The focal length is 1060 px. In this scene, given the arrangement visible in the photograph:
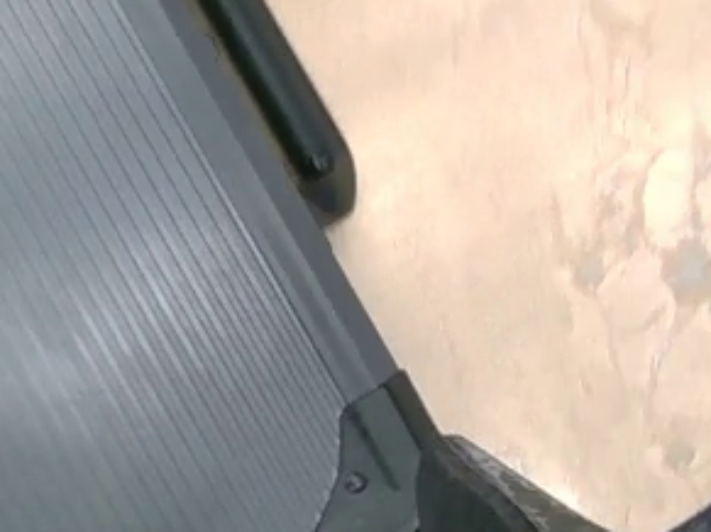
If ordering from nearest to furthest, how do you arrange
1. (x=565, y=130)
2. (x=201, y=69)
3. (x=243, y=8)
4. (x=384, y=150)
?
1. (x=201, y=69)
2. (x=243, y=8)
3. (x=384, y=150)
4. (x=565, y=130)

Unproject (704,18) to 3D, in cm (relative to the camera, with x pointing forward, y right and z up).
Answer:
(48.1, 14.9, 10.7)

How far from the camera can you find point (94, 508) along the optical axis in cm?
26.5

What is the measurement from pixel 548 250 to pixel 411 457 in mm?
165

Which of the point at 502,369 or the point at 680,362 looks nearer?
the point at 502,369

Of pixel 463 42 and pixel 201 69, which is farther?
pixel 463 42

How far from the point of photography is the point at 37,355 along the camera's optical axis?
267 mm

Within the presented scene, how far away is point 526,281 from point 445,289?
0.04 metres

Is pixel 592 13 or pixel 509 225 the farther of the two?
pixel 592 13

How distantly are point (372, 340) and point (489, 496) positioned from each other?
0.19m

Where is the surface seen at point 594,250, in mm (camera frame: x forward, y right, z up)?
(444, 95, 6)

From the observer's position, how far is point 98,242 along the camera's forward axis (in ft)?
0.91

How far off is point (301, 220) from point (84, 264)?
0.212ft

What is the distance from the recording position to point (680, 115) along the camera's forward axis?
1.536ft

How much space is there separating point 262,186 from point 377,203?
0.408 feet

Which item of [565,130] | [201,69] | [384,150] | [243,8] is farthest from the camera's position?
[565,130]

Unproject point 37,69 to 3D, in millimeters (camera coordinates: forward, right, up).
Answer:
(279, -87, 54)

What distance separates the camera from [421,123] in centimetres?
42.7

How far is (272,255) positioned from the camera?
0.958 feet

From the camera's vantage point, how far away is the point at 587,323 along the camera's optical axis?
0.44 metres

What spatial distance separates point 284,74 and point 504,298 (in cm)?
12.5

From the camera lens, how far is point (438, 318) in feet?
1.36

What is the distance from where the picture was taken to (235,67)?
15.24 inches
